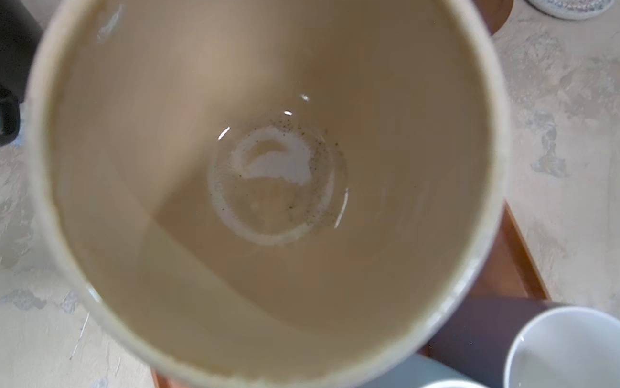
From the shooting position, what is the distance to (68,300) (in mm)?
231

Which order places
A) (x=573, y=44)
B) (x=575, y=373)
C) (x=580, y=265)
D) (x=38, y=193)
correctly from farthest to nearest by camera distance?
(x=573, y=44) → (x=580, y=265) → (x=575, y=373) → (x=38, y=193)

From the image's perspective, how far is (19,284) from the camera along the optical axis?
0.226m

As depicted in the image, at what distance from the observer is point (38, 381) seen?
0.715ft

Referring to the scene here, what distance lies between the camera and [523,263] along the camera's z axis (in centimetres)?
29.2

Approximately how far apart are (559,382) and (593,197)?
162 mm

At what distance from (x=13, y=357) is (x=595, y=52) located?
1.869ft

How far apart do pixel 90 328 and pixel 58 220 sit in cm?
24.5

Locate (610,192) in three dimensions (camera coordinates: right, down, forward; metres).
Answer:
(0.254, -0.001, 0.328)

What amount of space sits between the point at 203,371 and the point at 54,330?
266 millimetres

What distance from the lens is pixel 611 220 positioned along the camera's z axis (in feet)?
1.060

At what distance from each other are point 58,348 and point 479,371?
29.8 cm

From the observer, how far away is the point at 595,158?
13.05 inches

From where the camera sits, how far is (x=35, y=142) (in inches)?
1.91

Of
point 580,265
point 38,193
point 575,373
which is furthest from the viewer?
point 580,265

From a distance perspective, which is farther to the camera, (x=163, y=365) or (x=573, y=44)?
(x=573, y=44)

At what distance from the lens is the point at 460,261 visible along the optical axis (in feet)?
0.195

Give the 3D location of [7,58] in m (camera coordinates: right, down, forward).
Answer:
(-0.202, -0.085, 0.184)

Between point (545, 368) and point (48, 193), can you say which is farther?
point (545, 368)

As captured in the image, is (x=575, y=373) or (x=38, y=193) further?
(x=575, y=373)

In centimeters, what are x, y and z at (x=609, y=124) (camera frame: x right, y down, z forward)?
(26.2, -5.7, 34.0)

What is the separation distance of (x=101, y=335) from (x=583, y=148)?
1.445ft

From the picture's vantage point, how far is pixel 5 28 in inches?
6.91
